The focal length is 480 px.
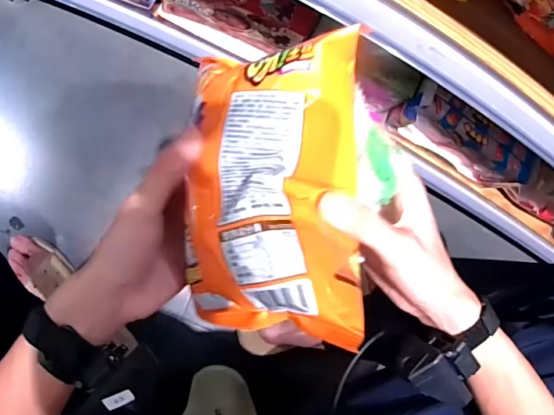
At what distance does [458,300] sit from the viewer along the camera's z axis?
31.4cm

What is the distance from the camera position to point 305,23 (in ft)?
1.858

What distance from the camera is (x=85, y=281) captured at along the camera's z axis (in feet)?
0.941

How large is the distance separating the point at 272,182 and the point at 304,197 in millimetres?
23

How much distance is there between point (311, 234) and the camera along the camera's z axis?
0.258 meters

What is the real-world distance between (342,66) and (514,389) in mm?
274

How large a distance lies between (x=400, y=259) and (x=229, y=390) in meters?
0.535

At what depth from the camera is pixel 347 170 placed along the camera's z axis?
27.9 centimetres

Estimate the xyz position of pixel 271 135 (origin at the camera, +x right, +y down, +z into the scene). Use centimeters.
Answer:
(-0.3, -3.8, 25.2)

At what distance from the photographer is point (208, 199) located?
0.264 m

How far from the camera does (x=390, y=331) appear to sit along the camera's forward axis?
20.28 inches

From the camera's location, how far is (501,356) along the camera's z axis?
32.5 centimetres

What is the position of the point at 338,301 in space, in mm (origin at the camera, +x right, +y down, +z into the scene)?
(32, 48, 242)

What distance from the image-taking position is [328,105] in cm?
25.3

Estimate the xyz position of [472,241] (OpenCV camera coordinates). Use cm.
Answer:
(39.5, 6.4, 91.4)
